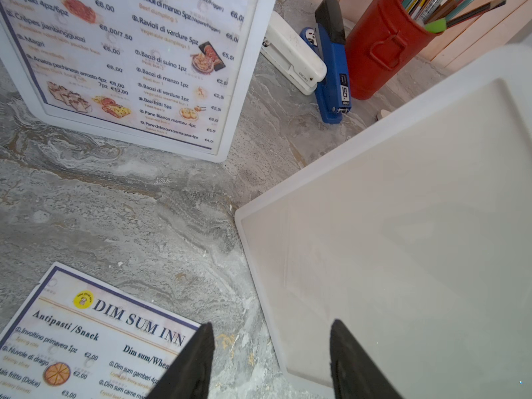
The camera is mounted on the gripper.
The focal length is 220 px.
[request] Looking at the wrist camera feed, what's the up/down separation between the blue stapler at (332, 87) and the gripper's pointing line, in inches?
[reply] up: 3
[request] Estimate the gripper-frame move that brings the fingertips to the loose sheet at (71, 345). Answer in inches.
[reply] left: 6; down: 3; forward: 2
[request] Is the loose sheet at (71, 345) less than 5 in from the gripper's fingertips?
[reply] no
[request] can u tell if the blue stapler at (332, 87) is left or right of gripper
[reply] right
